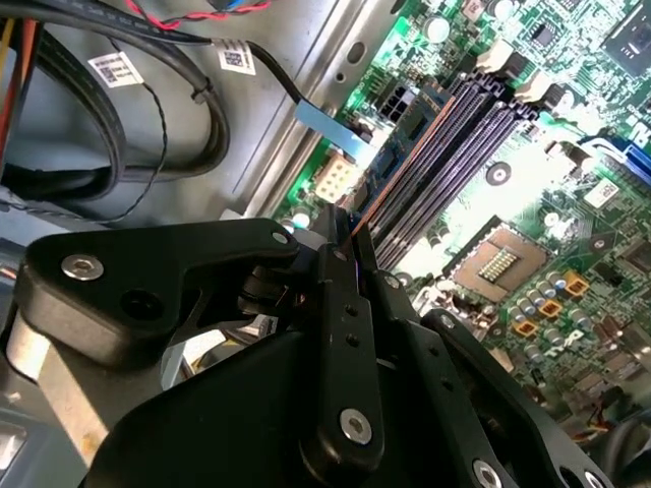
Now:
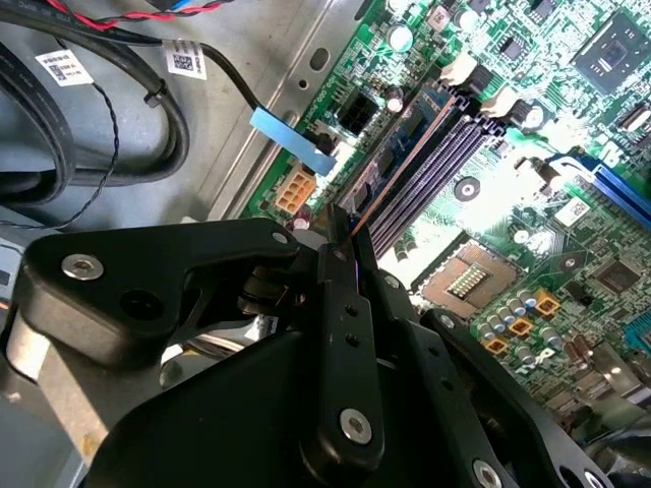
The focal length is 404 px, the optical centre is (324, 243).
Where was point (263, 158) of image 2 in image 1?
[302, 149]
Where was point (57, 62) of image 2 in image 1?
[109, 64]
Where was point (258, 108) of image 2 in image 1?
[301, 100]
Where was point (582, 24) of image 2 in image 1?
[613, 8]
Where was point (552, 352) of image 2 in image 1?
[581, 334]
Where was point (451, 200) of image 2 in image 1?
[483, 185]
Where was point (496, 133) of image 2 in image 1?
[530, 117]
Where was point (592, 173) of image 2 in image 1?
[623, 153]
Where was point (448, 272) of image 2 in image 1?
[479, 257]
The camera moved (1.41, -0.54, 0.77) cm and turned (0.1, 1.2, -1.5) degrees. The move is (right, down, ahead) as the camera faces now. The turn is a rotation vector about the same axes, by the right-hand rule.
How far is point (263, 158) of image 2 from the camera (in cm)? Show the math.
In image 1: (302, 149)
Lens distortion: small
Without the rotation = (302, 149) rotated by (-0.1, -1.2, 1.5) degrees = (296, 149)
Disparity in x = 296 - 263 = 33 px
Pixels from centre = 296 - 324 = -28 px
Depth = (focal length × move right - pixels from centre × move ahead) / disparity = (404 × 1.41 - (-28) × 0.77) / 33 = (569.64 - (-21.56)) / 33 = 591.2 / 33 = 17.9 cm
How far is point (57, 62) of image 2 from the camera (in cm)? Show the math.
In image 1: (109, 64)
Lens distortion: small
Without the rotation = (109, 64) rotated by (-0.1, -1.2, 1.5) degrees = (103, 57)
Disparity in x = 103 - 57 = 46 px
Pixels from centre = 103 - 324 = -221 px
Depth = (focal length × move right - pixels from centre × move ahead) / disparity = (404 × 1.41 - (-221) × 0.77) / 46 = (569.64 - (-170.17)) / 46 = 739.81 / 46 = 16.1 cm
